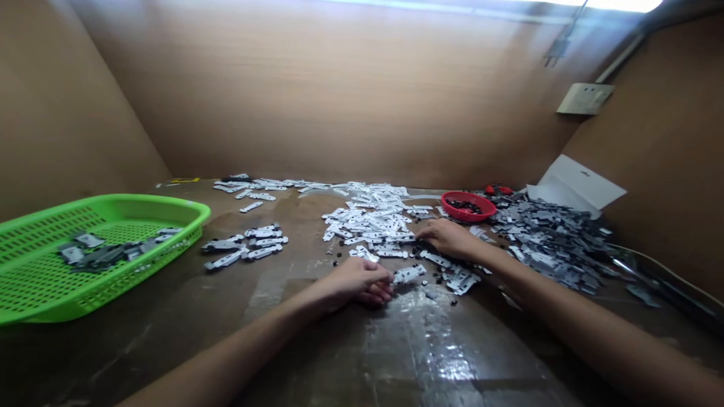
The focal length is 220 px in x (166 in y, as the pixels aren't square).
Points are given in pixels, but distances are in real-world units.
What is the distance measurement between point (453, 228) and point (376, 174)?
377 mm

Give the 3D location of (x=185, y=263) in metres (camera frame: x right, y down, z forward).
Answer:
(-0.316, 0.139, 0.434)

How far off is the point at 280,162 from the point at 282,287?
0.48m

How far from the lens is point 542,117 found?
0.53 m

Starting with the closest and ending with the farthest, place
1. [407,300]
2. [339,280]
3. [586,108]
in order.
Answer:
[339,280]
[407,300]
[586,108]

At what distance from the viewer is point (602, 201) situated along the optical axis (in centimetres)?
50.5

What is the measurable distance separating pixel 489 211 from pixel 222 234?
2.090ft

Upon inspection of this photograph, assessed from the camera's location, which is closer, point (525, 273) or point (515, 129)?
point (525, 273)

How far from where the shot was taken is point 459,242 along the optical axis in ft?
1.25

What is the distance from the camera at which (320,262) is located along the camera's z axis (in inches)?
17.18

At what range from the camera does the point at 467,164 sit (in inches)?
25.63

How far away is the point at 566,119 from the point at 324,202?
73.3 centimetres

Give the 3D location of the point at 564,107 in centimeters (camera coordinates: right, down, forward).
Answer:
(51.5, -32.3, 48.7)

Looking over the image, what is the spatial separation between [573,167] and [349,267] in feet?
2.35

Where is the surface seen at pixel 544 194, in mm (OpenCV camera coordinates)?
(574, -40, 648)

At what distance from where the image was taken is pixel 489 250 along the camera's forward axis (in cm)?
36.4

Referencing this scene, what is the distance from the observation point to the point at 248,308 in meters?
0.35

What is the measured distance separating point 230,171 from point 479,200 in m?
0.78

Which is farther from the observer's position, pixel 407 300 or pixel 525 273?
pixel 407 300

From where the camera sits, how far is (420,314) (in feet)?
1.15

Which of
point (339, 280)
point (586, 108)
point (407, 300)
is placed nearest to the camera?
point (339, 280)

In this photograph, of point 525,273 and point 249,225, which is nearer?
point 525,273

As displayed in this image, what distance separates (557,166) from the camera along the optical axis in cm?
62.5
